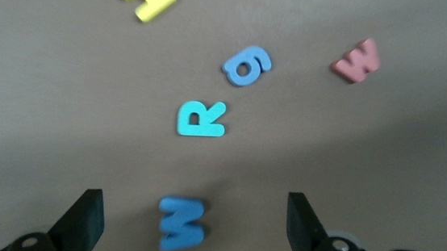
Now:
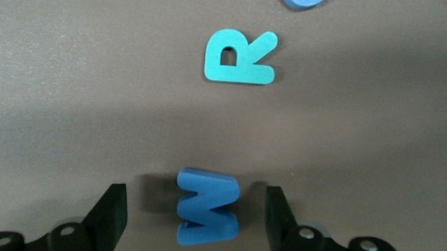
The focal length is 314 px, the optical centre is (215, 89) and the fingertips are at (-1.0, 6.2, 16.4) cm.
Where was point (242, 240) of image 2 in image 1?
[206, 245]
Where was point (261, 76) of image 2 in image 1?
[216, 131]
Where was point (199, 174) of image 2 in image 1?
[175, 200]
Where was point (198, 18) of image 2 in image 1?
[172, 92]
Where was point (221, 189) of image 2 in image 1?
[191, 209]
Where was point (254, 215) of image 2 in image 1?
[214, 227]
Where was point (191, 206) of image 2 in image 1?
[169, 222]
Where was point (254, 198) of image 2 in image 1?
[213, 215]
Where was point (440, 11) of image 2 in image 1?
[328, 84]
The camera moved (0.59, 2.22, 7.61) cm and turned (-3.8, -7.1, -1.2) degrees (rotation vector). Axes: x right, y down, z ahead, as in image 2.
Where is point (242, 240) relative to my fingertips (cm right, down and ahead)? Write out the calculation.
Same point in image 1: (206, 245)
Lens distortion: small, but the shift is too small to rely on once the turn is undone
Depth ≈ 16.3 cm
Right of the camera = (x − centre x) × depth / focal length = (242 − 215) × 16.3 / 314 = 1.4 cm
Down from the camera = (y − centre y) × depth / focal length = (240 − 89) × 16.3 / 314 = 7.8 cm
Offset = (right, down, depth) − fingertips = (1.4, 7.8, 16.3) − (-1.0, 6.2, 16.4) = (2.4, 1.6, -0.1) cm
If I closed now, would that point be between the fingertips? maybe
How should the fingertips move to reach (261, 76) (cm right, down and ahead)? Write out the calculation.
Same point in image 1: (216, 131)
Lens distortion: small
With the camera's turn undone = (216, 131) rotated by (3.8, 7.1, 1.2) degrees = (254, 111)
Parallax in y = 111 − 76 = 35 px
Pixels from centre = 111 − 89 = 22 px
Depth = (focal length × move down − pixels from centre × move ahead) / parallax = (314 × 2.22 − 22 × 7.61) / 35 = (697.08 − 167.42) / 35 = 529.66 / 35 = 15.1 cm
Right of the camera = (x − centre x) × depth / focal length = (261 − 215) × 15.1 / 314 = 2.2 cm
Down from the camera = (y − centre y) × depth / focal length = (76 − 89) × 15.1 / 314 = -0.6 cm
Offset = (right, down, depth) − fingertips = (2.2, -0.6, 15.1) − (-1.0, 6.2, 16.4) = (3.2, -6.8, -1.3) cm
If I closed now, would that point be between the fingertips? no
